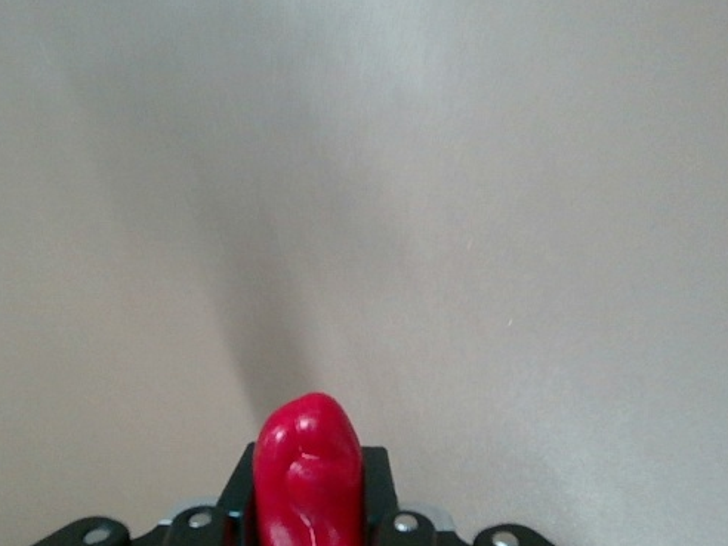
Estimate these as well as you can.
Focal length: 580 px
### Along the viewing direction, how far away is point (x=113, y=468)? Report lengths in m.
Point (x=113, y=468) sits about 0.310 metres away.

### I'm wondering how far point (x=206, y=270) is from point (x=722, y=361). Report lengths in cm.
roughly 25.8 centimetres

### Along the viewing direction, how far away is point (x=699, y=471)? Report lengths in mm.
Around 274 millimetres.

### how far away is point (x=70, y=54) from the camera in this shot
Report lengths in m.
Around 0.307 metres.

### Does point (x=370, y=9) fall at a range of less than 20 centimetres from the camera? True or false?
false

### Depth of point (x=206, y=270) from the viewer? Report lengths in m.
The depth is 0.301 metres.

